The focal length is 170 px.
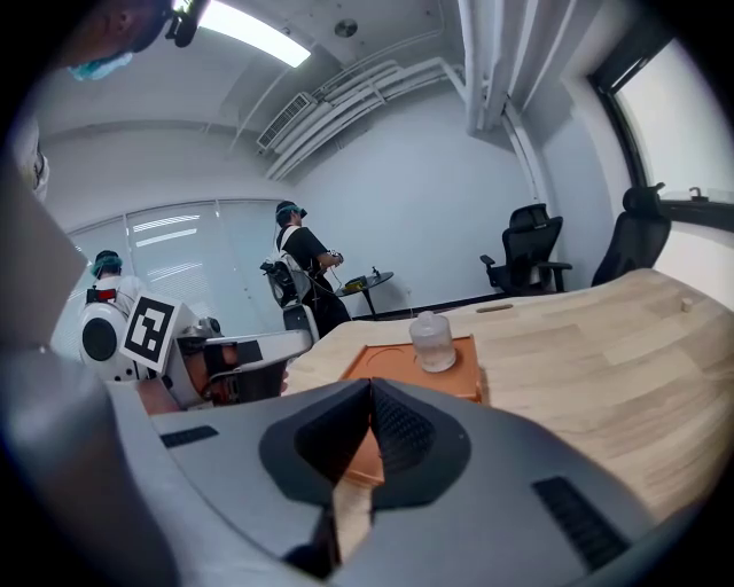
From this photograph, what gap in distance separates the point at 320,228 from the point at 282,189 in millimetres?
917

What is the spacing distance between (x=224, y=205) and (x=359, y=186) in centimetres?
176.2

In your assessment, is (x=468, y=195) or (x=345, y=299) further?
(x=345, y=299)

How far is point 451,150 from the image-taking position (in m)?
1.503

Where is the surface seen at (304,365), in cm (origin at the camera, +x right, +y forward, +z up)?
(-23.6, 57.5, -26.1)

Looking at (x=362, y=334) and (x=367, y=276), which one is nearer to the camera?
(x=362, y=334)

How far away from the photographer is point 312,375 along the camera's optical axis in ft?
1.633

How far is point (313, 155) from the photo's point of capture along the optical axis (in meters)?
2.218

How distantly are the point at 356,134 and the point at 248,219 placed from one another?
184.5cm

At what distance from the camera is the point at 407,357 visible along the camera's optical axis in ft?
1.084

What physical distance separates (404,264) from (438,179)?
110.4 cm

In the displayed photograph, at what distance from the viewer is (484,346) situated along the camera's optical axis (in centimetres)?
35.5

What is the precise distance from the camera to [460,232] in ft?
5.840

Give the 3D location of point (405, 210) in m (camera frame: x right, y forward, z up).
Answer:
(0.429, 1.968, 1.002)

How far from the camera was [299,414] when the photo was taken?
0.071 meters

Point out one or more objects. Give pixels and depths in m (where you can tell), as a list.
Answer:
- jar (432, 342): 0.251 m
- box (390, 358): 0.347 m
- small round table (369, 279)
- person (305, 243)

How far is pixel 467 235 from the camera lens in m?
1.758

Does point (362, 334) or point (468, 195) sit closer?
point (362, 334)
